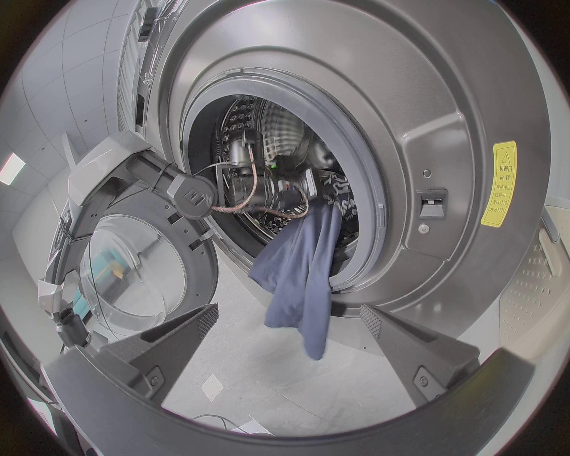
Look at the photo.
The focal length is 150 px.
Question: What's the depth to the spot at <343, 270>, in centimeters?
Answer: about 18 centimeters

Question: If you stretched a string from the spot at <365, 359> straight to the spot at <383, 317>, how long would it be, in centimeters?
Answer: about 44 centimeters

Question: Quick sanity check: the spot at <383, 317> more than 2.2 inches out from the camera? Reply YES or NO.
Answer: YES

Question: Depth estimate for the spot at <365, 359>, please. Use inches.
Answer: about 13 inches

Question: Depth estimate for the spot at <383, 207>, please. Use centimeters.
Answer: about 10 centimeters

